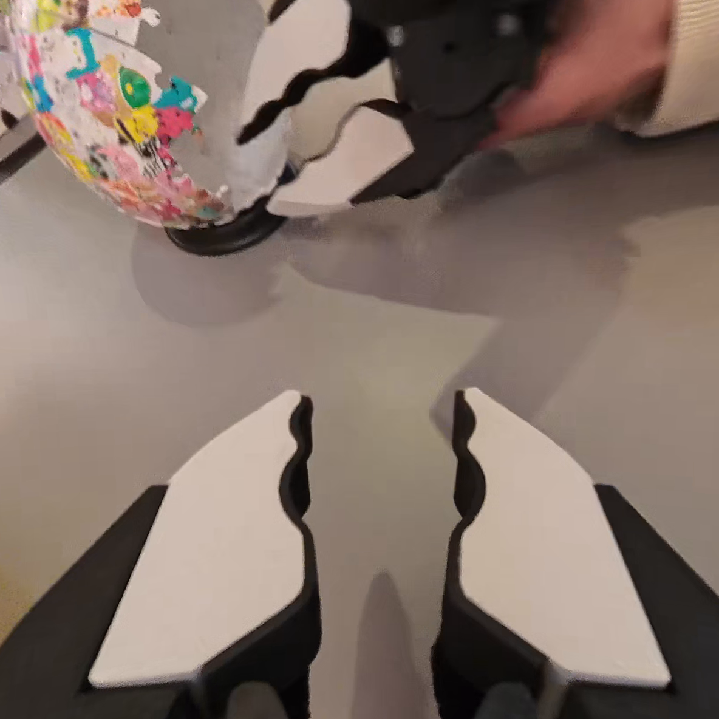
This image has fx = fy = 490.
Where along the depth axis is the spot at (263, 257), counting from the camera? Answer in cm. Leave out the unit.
30.6
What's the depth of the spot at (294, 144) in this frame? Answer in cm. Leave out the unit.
35.2
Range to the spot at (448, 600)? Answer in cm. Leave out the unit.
6.8
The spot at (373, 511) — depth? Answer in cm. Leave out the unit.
21.1
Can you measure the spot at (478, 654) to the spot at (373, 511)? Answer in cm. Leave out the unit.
15.0
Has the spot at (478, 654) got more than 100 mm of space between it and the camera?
no
